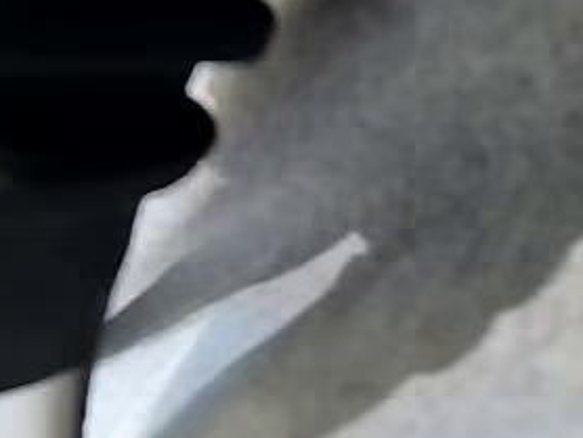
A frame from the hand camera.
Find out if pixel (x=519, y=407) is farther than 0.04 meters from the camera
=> yes
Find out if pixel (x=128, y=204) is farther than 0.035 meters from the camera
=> yes
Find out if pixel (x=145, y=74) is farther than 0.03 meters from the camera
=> yes
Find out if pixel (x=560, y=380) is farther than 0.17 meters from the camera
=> no
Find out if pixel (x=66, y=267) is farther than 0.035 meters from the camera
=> yes
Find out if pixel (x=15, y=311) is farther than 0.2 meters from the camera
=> no
